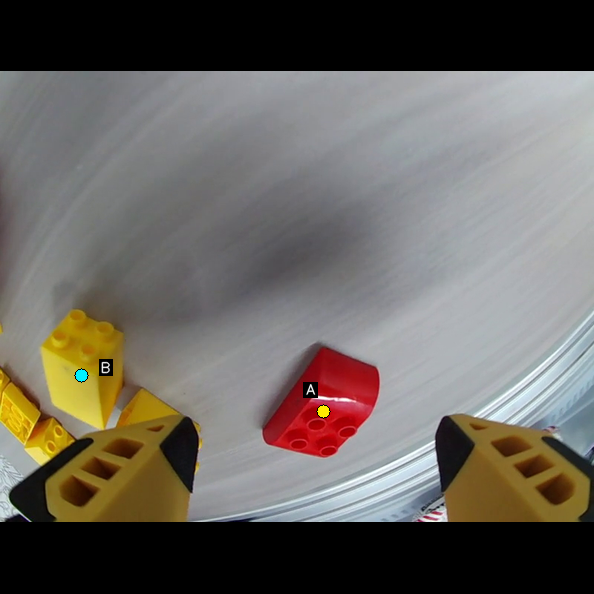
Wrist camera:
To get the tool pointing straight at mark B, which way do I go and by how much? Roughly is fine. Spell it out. left: four inches, then up: zero inches
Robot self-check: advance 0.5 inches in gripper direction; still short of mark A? yes
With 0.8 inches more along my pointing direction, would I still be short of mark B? no
